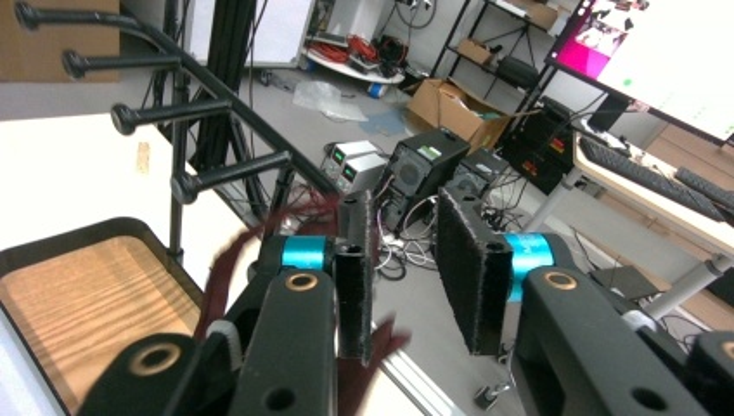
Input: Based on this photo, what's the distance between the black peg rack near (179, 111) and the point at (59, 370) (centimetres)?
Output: 18.3 cm
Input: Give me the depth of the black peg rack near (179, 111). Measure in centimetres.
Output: 15.8 cm
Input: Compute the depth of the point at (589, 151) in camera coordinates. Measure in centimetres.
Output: 108.9 cm
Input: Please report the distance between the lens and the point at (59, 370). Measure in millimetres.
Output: 222 mm
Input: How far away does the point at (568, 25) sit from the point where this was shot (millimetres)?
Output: 1204 mm
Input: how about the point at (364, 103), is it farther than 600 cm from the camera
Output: nope
